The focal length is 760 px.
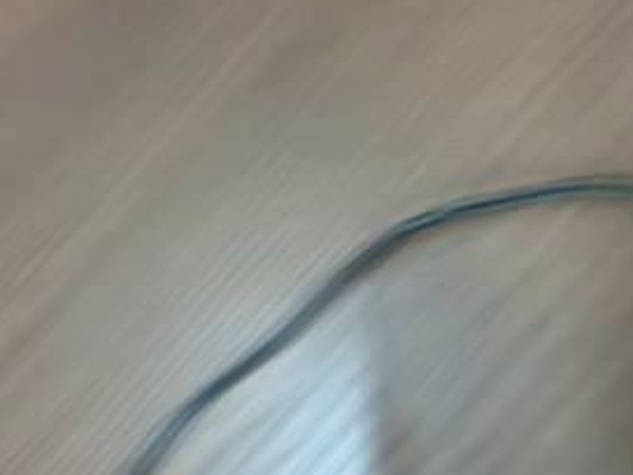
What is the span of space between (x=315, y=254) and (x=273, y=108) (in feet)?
0.190

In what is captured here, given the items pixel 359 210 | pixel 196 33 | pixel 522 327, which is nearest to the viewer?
pixel 522 327

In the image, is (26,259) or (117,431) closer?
(117,431)

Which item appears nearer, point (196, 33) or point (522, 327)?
point (522, 327)

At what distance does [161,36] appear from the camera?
0.299 m

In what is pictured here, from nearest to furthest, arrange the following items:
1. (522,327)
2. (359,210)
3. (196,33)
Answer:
(522,327), (359,210), (196,33)

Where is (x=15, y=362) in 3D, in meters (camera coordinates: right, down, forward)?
(-0.112, 0.047, 0.289)

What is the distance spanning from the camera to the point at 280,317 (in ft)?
0.879

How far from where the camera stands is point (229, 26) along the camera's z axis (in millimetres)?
293

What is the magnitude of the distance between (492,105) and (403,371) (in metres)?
0.098

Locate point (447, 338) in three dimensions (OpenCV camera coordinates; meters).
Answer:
(0.045, 0.034, 0.253)

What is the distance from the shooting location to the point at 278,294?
0.885 ft

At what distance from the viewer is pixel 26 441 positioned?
0.926 ft

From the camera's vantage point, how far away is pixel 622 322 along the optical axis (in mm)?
241

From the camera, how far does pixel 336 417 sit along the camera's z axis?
0.257m

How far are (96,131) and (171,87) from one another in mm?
34

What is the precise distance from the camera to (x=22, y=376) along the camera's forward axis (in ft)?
0.942

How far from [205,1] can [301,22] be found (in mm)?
40

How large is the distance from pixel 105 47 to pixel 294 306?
0.423ft

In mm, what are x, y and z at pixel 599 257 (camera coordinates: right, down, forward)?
(94, 7, 246)

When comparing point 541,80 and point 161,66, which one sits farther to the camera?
point 161,66

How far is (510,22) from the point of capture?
0.267 meters

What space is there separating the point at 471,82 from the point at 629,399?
0.395 ft
